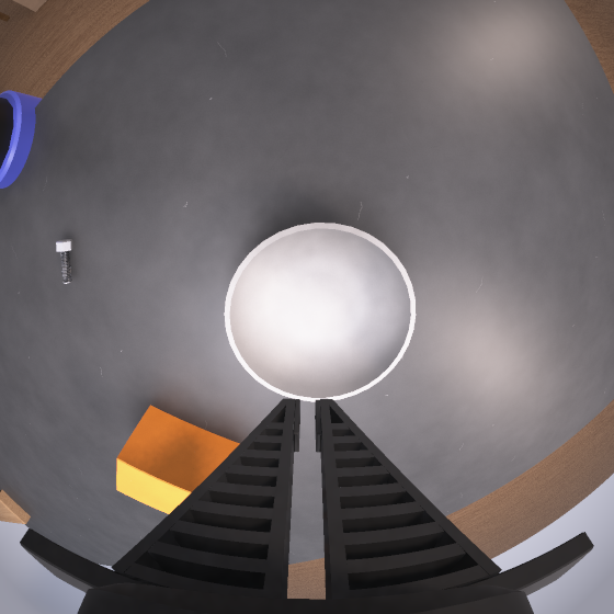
Quick one: depth of the bowl near 319,311?
[A] 10.6 cm [B] 18.9 cm

B

Need depth of the block near 168,459 from the camera.
[A] 12.1 cm [B] 18.1 cm [C] 40.9 cm [D] 27.2 cm

B

i need the depth for the bolt near 66,258
[A] 16.7 cm [B] 9.7 cm [C] 5.6 cm [D] 3.2 cm

A

What's the distance from my viewpoint to pixel 356,23?
[A] 12.7 cm [B] 7.0 cm

A

What depth would a depth sensor at the camera report for pixel 138,370?
[A] 55.8 cm [B] 34.0 cm [C] 20.8 cm

C

In this picture, how far from the camera is pixel 365,219?
[A] 35.3 cm [B] 17.3 cm [C] 8.5 cm

B

how far is it pixel 356,23 to the bowl near 319,311
[A] 85.4 cm [B] 41.2 cm [C] 9.6 cm [D] 19.9 cm

D

